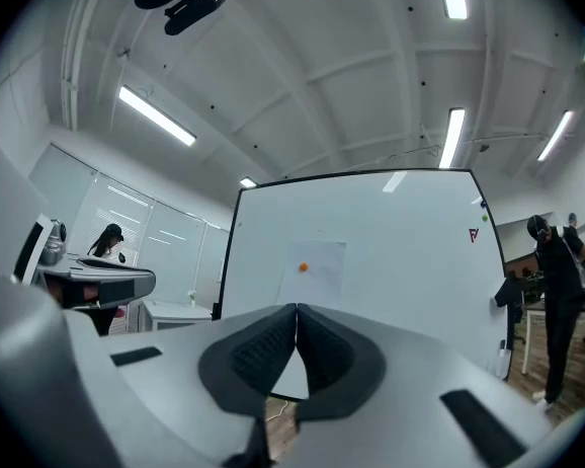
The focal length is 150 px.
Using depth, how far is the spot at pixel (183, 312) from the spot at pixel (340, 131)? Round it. approximately 445 centimeters
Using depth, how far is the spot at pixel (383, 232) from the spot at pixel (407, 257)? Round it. approximately 12 centimeters
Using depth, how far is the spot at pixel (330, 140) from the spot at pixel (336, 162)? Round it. approximately 60 centimeters
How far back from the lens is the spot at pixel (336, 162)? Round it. approximately 311 centimeters
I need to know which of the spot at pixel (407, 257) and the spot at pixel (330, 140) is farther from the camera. the spot at pixel (330, 140)
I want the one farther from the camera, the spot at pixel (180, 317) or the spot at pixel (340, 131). the spot at pixel (340, 131)
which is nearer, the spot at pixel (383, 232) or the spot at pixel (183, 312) the spot at pixel (383, 232)
